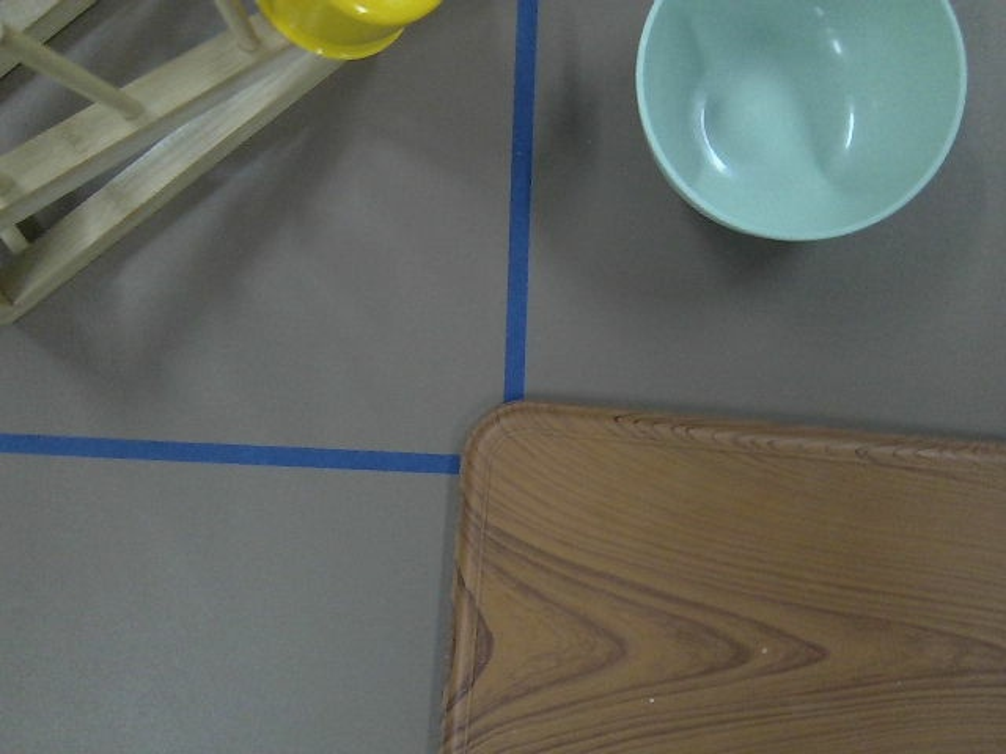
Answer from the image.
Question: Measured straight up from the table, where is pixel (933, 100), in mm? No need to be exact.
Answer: roughly 46 mm

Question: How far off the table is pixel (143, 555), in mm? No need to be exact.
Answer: roughly 0 mm

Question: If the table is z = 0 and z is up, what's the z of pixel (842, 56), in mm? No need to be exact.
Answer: roughly 16 mm

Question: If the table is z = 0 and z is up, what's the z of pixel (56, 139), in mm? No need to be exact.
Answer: roughly 78 mm

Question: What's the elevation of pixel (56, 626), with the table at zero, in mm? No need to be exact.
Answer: roughly 0 mm

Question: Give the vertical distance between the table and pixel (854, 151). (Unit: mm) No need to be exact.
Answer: roughly 16 mm

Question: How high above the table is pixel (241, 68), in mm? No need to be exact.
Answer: roughly 54 mm

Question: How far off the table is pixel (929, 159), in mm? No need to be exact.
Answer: roughly 52 mm

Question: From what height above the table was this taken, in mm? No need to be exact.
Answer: roughly 361 mm

